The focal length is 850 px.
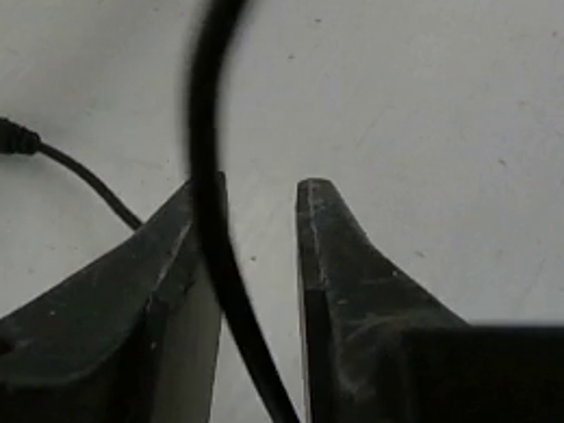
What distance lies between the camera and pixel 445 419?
1.32 inches

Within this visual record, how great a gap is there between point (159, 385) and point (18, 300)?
0.413ft

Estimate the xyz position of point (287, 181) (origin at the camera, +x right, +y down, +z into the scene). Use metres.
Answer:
(0.001, -0.008, 0.215)

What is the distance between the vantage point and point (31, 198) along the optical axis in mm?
206

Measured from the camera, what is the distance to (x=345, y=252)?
0.107m

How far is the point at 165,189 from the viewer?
0.691 feet

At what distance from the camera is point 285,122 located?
22.1 centimetres

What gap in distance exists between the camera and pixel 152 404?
0.255ft

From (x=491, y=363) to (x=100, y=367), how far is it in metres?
0.041

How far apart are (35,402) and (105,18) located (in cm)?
19.3

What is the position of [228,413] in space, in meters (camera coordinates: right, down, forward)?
(-0.012, 0.044, 0.195)

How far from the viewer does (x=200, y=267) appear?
4.30 inches

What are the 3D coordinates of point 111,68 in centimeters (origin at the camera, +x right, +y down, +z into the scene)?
(-4.4, -3.7, 22.0)

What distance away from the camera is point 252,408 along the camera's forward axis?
0.195 metres

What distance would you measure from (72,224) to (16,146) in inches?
0.93

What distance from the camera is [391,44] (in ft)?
0.764
